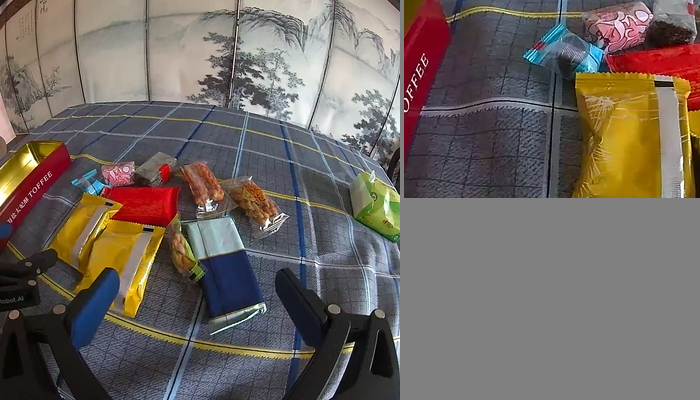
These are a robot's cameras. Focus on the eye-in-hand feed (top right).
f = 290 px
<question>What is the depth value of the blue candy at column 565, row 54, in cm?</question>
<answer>17.7 centimeters from the camera.</answer>
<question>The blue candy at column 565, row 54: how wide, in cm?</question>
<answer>Just about 2.9 centimeters.</answer>
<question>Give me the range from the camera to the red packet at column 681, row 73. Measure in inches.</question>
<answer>7.0 inches from the camera.</answer>
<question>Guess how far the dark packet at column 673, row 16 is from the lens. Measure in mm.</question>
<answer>191 millimeters.</answer>
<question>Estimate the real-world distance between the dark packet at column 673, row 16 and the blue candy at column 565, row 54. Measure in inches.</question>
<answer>About 3.7 inches.</answer>
